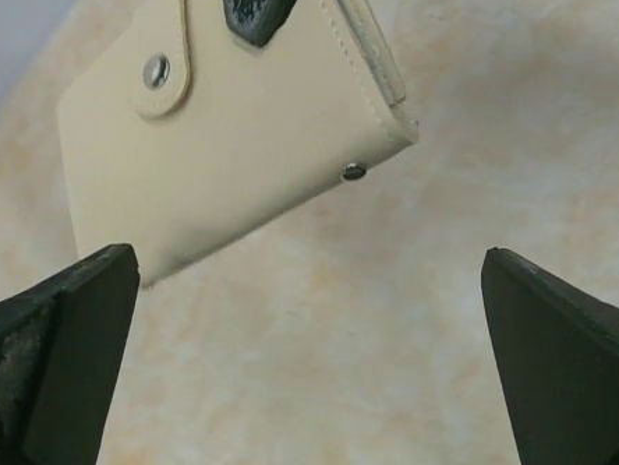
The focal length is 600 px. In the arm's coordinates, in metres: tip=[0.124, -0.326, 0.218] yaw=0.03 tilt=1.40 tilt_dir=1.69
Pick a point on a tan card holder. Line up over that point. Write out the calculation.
Tan card holder: pixel (240, 152)
Going straight down, the gripper lands at: (504, 395)
Gap right in the picture ~ -0.011 m
Gap up in the picture ~ 0.027 m
Picture right, in the arm's axes = (cos(yaw), sin(yaw)) = (cos(0.03), sin(0.03)) = (1.000, 0.030)
Picture up, in the arm's axes = (-sin(yaw), cos(yaw)) = (-0.030, 1.000)
Move = gap right * picture right + gap up * picture up = -0.011 * (1.000, 0.030) + 0.027 * (-0.030, 1.000) = (-0.012, 0.027) m
Target = tip + move = (0.124, -0.326) + (-0.012, 0.027) = (0.112, -0.299) m
Distance to move = sqrt((-0.012)**2 + 0.027**2) = 0.030 m
Lined up before the move (within 0.02 m)? 0.030 >= 0.02, so no
